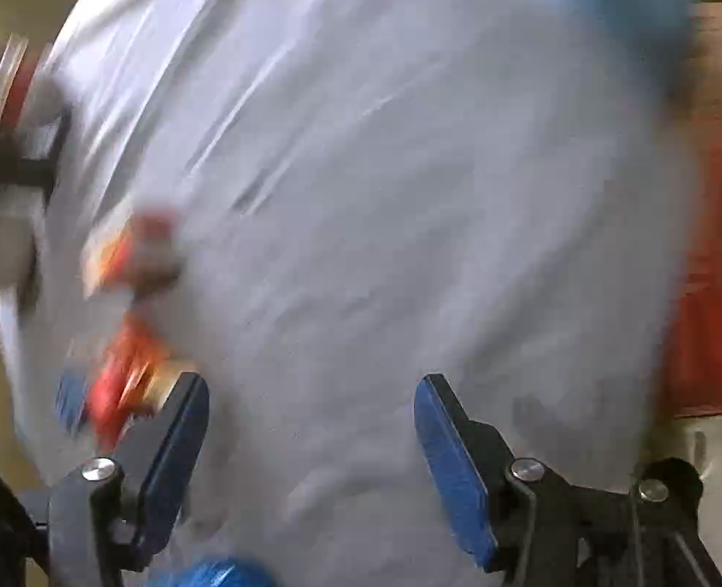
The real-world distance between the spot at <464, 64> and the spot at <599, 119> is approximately 7.5 cm.
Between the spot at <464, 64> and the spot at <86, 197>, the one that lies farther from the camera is the spot at <86, 197>.
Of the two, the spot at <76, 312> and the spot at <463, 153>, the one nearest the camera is the spot at <463, 153>.
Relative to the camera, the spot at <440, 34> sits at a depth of 20.9 cm.
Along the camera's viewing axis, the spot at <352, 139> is 24.7 cm out.
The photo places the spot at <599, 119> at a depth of 16.9 cm.
